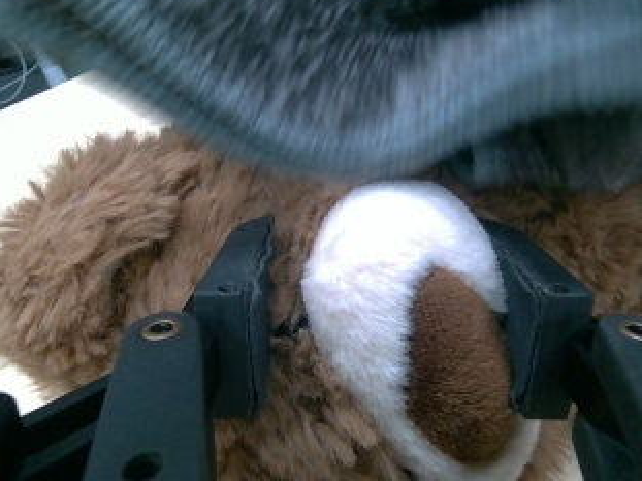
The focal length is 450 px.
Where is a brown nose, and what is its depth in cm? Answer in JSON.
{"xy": [457, 366], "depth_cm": 7.5}
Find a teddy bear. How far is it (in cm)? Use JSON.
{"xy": [106, 254], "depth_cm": 8.8}
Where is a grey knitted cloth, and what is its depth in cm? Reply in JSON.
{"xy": [354, 79], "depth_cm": 10.3}
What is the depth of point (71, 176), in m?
0.091
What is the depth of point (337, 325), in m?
0.080
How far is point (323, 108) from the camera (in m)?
0.103
